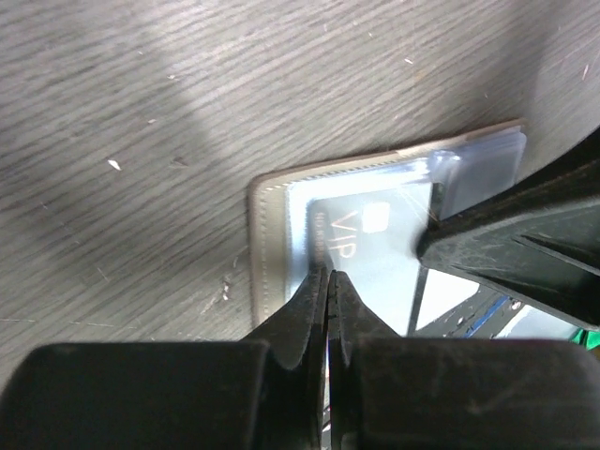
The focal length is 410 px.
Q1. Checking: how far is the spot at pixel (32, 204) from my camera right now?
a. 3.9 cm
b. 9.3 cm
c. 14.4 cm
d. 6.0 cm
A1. b

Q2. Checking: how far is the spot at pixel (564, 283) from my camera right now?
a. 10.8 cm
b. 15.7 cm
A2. b

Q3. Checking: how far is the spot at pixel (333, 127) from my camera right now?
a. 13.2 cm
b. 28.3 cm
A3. a

